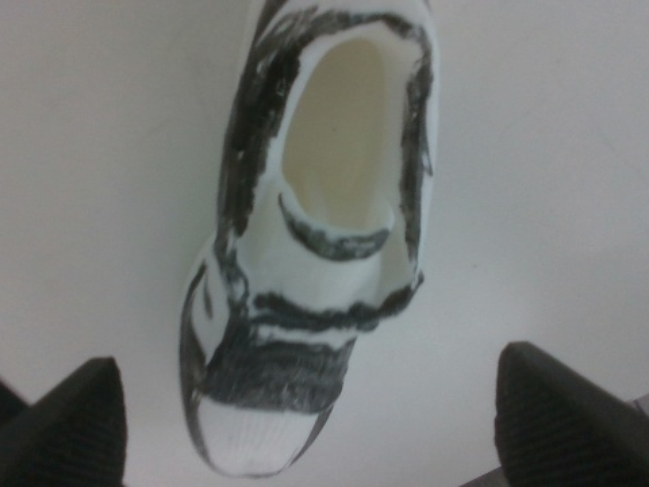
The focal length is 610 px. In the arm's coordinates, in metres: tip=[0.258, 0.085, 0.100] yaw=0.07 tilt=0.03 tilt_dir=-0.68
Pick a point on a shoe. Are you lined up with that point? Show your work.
Shoe: pixel (315, 232)
Going straight down, the gripper lands at: (317, 360)
Offset right in the image ≈ 0.000 m
Offset up in the image ≈ 0.032 m
Image right, in the arm's axes = (cos(yaw), sin(yaw)) = (cos(0.07), sin(0.07)) = (0.998, 0.070)
Image up, in the arm's axes = (-sin(yaw), cos(yaw)) = (-0.070, 0.998)
Move = offset right × image right + offset up × image up = 0.000 × (0.998, 0.070) + 0.032 × (-0.070, 0.998) = (-0.002, 0.032) m
New position = tip + move = (0.258, 0.085) + (-0.002, 0.032) = (0.256, 0.117) m
Length of the move = √((-0.002)² + 0.032²) = 0.032 m
Lined up (within 0.02 m)? 0.032 ≥ 0.02, so no
